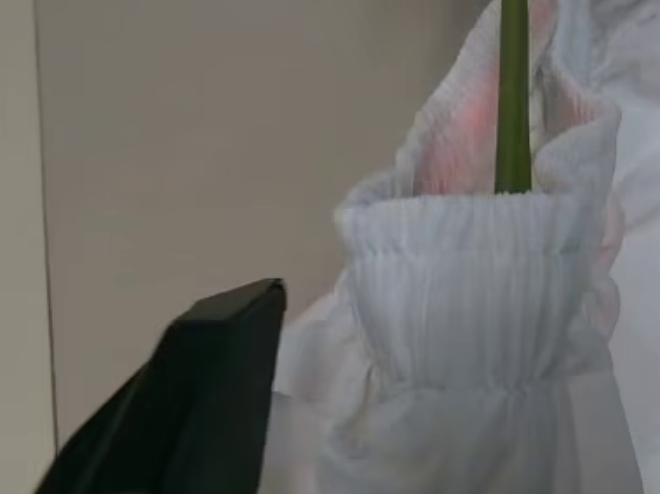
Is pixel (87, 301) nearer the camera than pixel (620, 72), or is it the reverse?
Pixel (620, 72).
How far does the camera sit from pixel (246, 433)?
Approx. 8.6 centimetres.
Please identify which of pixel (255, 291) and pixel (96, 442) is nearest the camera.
Pixel (96, 442).
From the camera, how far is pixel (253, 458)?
Approx. 8.8 centimetres.
